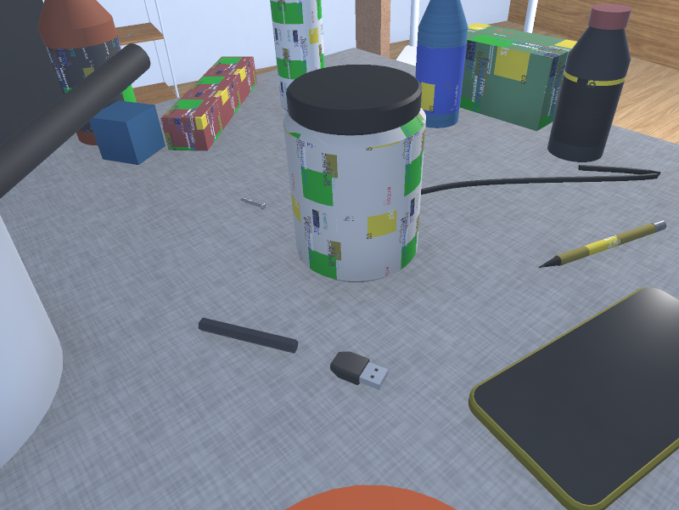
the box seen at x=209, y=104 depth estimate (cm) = 53.1
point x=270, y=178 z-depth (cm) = 47.6
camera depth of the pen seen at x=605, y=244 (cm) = 36.7
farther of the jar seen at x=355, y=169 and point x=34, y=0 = point x=34, y=0
